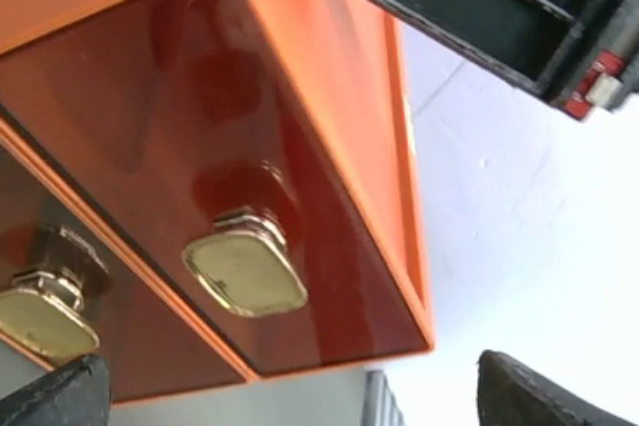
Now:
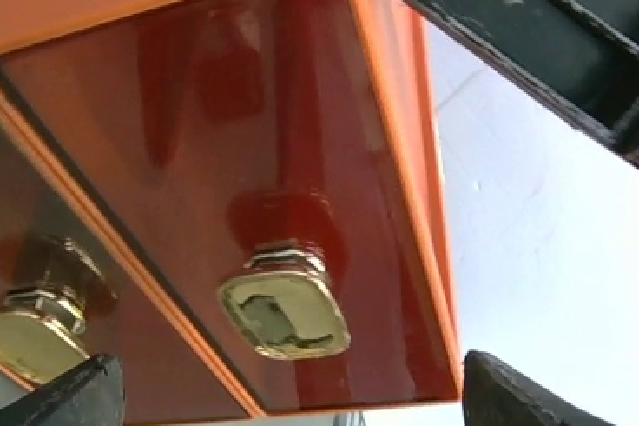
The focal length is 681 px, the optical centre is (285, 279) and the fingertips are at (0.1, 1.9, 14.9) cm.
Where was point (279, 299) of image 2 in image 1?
[237, 259]
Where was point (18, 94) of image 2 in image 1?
out of view
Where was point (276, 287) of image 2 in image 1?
[232, 248]
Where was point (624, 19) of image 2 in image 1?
out of view
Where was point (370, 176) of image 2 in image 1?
[304, 145]
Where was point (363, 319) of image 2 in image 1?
[323, 275]
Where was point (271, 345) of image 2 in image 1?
[237, 302]
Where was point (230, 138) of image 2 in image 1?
[180, 122]
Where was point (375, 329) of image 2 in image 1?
[335, 284]
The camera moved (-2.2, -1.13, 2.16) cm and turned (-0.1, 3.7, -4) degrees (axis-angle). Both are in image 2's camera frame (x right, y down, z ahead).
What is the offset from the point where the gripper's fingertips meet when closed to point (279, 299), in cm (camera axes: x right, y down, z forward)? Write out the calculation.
In image 1: (237, 259)
Lens distortion: small
With the camera's turn undone = (237, 259) rotated by (0.1, -3.7, 4) degrees = (194, 253)
Shift in x = 194 - 279 = -85 px
Pixels from centre = 194 - 285 = -91 px
Depth = (focal length × move right - pixels from centre × move ahead) / shift = (681 × (-2.2) - (-91) × 2.16) / (-85) = (-1498.2 - (-196.56)) / (-85) = -1301.64 / (-85) = 15.3 cm
Right of the camera = (x - centre x) × depth / focal length = (279 - 285) × 15.3 / 681 = -0.1 cm
Down from the camera = (y - centre y) × depth / focal length = (299 - 279) × 15.3 / 681 = 0.4 cm
From the fingertips = (right, down, depth) - fingertips = (-0.1, 0.4, 15.3) - (0.1, 1.9, 14.9) = (-0.2, -1.5, 0.4) cm
Would closing now pinch that exact spot? maybe
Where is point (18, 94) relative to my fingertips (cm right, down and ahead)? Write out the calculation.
In image 1: out of view, so can't triangulate
Estimated depth ≈ 13.0 cm
Right of the camera = (x - centre x) × depth / focal length = (18 - 285) × 13.0 / 681 = -5.1 cm
Down from the camera = (y - centre y) × depth / focal length = (94 - 279) × 13.0 / 681 = -3.5 cm
From the fingertips = (right, down, depth) - fingertips = (-5.1, -3.5, 13.0) - (0.1, 1.9, 14.9) = (-5.2, -5.4, -1.9) cm
Would closing now pinch that exact spot? no
